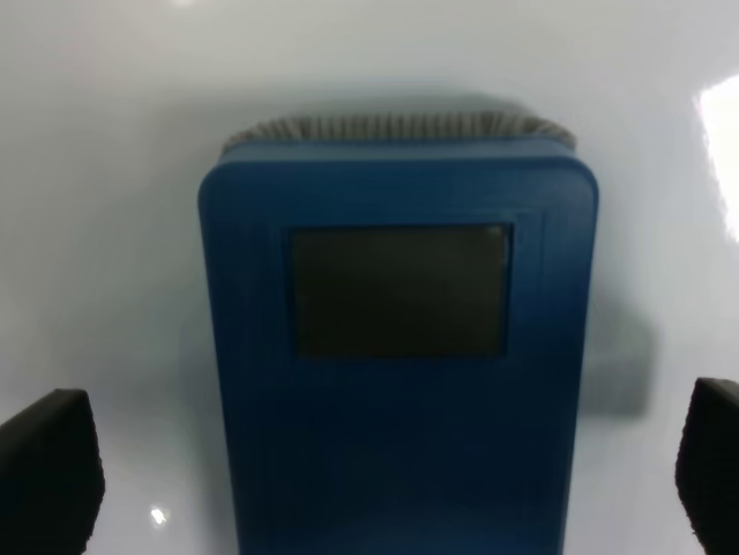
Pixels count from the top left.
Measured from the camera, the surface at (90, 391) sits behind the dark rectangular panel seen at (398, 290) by 3.9cm.
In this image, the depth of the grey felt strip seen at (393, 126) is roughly 11.8cm.
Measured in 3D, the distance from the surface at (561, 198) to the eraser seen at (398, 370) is 3.5cm.
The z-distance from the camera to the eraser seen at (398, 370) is 10.8cm.
